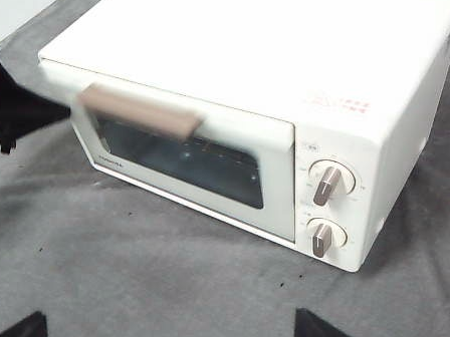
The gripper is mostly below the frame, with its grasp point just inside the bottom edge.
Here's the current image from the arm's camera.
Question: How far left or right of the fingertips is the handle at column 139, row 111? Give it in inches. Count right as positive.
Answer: -1.1

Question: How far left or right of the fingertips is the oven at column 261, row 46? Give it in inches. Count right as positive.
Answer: 3.2

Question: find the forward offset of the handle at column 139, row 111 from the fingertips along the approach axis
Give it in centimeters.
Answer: 31.9

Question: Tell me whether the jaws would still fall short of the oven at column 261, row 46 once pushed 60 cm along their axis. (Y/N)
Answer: N

